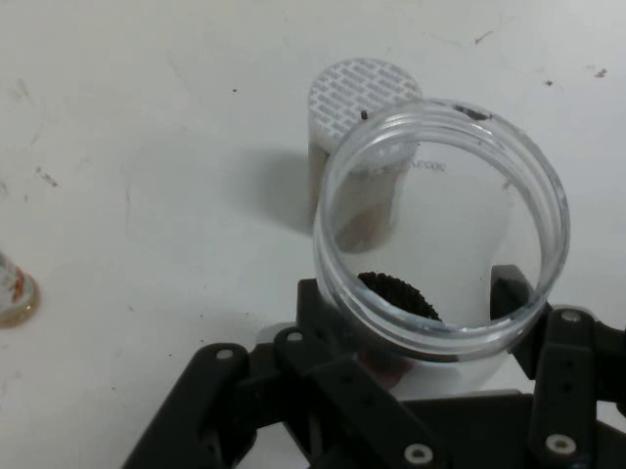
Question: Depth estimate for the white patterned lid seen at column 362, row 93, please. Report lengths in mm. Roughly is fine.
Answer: about 327 mm

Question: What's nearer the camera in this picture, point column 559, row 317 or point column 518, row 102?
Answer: point column 559, row 317

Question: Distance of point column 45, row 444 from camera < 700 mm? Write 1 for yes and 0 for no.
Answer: 1

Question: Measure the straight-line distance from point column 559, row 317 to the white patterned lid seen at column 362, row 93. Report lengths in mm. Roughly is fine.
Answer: about 206 mm

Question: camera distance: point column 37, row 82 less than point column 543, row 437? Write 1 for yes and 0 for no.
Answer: 0

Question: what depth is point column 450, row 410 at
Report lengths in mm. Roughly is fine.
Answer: about 115 mm

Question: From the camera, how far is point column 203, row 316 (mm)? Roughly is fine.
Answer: about 387 mm

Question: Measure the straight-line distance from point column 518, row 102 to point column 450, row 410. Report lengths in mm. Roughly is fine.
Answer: about 412 mm

